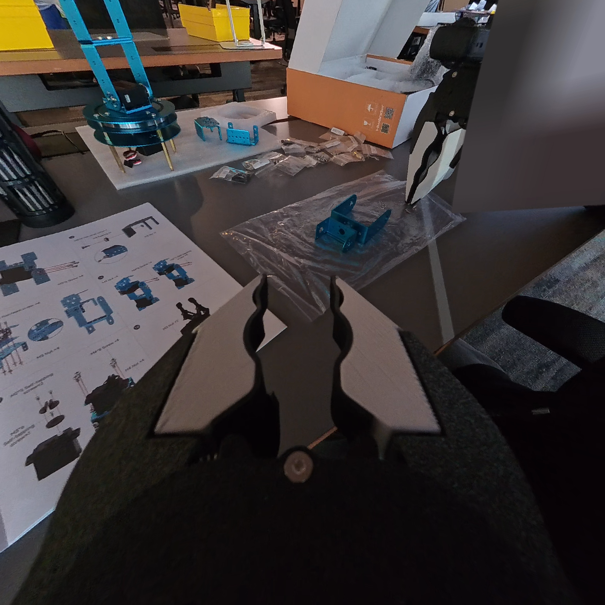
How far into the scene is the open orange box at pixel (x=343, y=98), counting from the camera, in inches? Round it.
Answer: Approx. 20 in.
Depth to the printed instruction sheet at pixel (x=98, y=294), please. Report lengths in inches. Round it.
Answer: Approx. 10 in.
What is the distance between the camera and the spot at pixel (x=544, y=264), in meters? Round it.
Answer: Approx. 0.31 m.
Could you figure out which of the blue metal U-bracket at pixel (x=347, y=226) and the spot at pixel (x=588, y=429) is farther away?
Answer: The blue metal U-bracket at pixel (x=347, y=226).
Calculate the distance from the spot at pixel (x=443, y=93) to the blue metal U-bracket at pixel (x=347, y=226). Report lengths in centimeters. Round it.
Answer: Approx. 21 cm.
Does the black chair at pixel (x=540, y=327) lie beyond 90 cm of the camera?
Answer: No.
